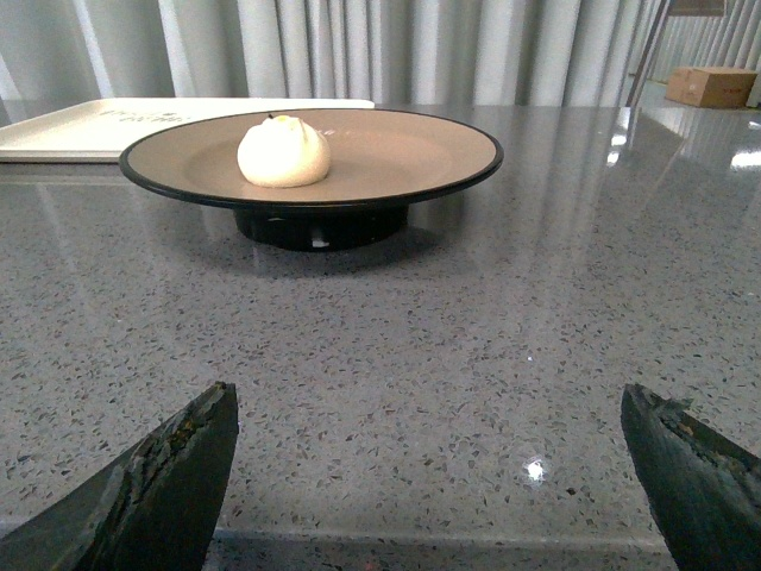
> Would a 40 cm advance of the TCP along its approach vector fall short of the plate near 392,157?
no
